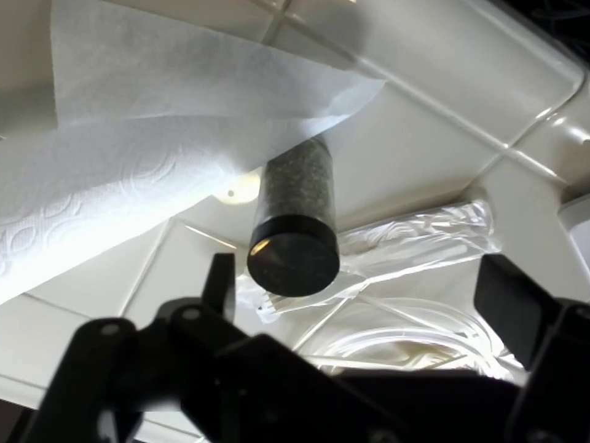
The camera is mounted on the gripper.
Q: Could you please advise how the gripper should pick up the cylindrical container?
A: Grip it gently around its sides
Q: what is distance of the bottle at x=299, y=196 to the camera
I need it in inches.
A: about 8.8 inches
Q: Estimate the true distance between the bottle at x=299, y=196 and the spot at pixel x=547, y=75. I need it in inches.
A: about 5.8 inches
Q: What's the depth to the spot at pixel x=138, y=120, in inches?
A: about 9.2 inches
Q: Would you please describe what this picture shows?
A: A black gripper is positioned over a white tiled surface where a small jar with a black cap lies near a white paper towel and some clear plastic packaging.
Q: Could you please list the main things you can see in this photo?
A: Black-capped jar, paper towel, clear plastic packaging, white tiles, black gripper
